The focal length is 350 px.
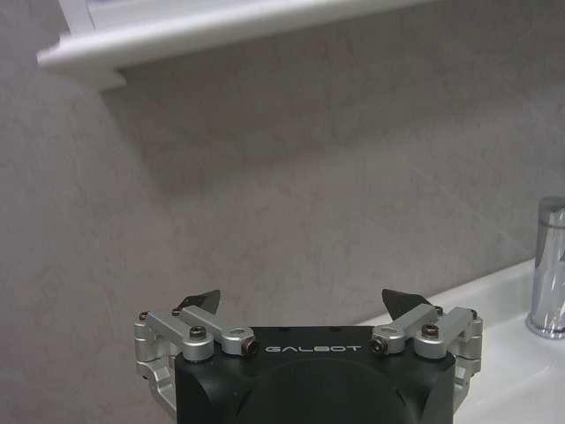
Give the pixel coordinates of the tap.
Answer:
[551, 265]

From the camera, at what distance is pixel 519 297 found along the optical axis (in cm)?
51.2
